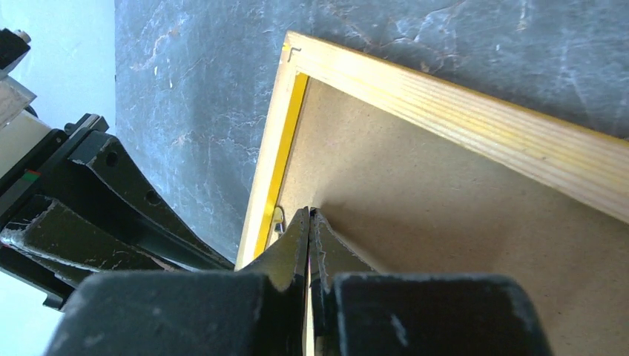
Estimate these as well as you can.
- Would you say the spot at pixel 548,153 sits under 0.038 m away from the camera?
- No
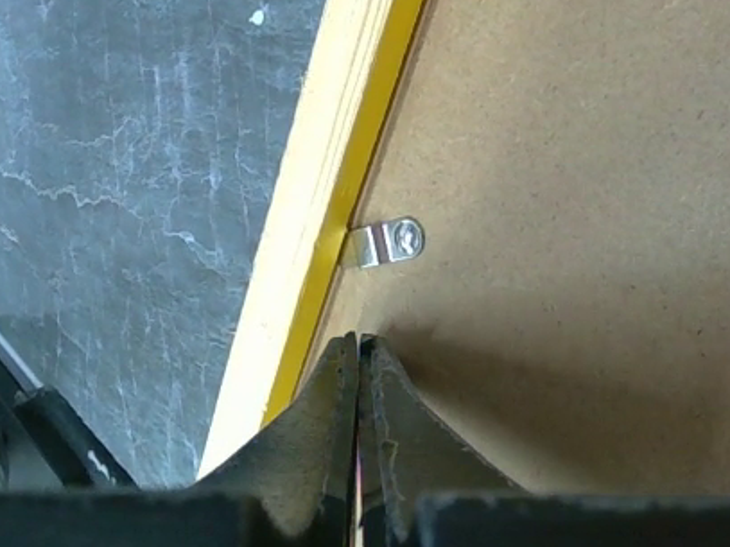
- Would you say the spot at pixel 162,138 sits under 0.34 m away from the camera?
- Yes
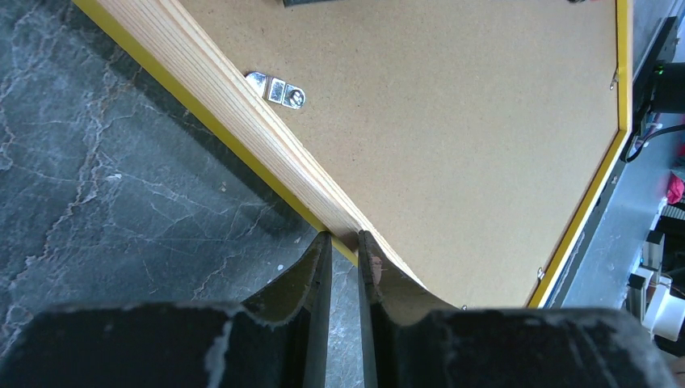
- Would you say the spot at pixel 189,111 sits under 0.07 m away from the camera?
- No
